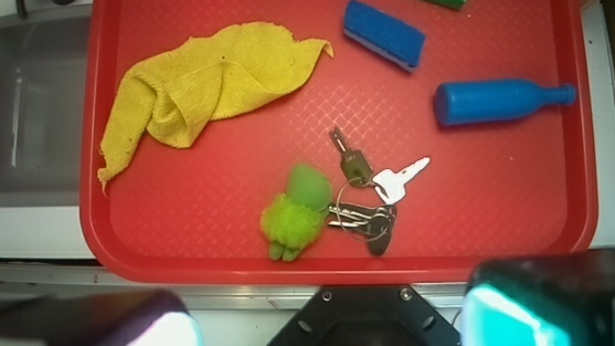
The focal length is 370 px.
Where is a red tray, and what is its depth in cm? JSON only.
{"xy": [520, 212], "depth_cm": 32.2}
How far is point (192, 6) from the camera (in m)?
0.332
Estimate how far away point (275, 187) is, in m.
0.320
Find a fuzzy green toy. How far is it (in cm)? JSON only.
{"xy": [296, 210], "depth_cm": 29.5}
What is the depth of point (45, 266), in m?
0.322
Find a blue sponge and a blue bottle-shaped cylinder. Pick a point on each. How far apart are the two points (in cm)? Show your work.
Blue sponge: pixel (384, 32), depth ≈ 31.8 cm
Blue bottle-shaped cylinder: pixel (499, 101), depth ≈ 30.3 cm
Gap in the image plane ≈ 11.4 cm
Depth gap = 31.8 - 30.3 = 1.5 cm
Distance = √(gap in the image plane² + depth gap²) = √(11.4² + 1.5²) = 11.5 cm
